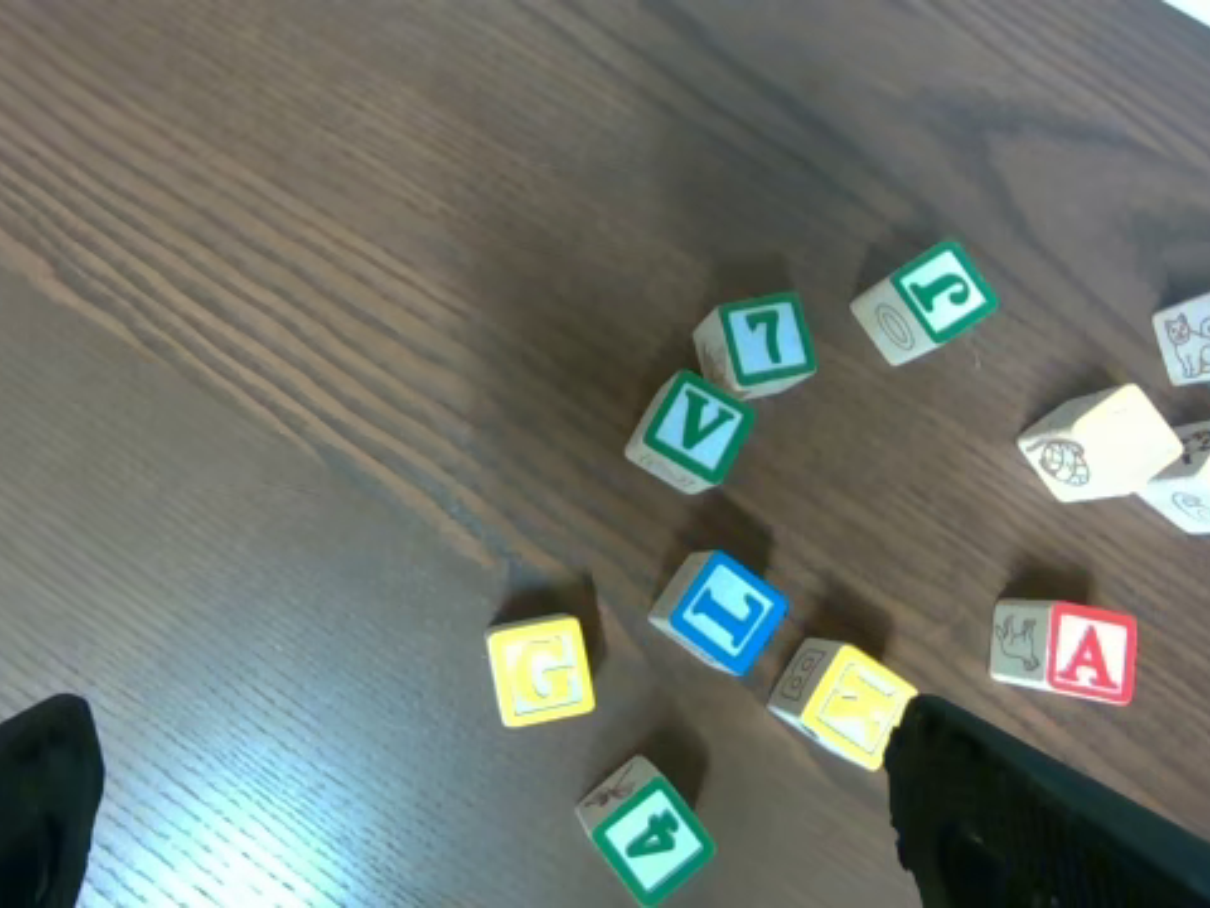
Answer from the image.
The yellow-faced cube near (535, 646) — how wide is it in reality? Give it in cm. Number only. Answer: 3.1
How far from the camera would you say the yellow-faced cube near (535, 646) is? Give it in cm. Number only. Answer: 26.3
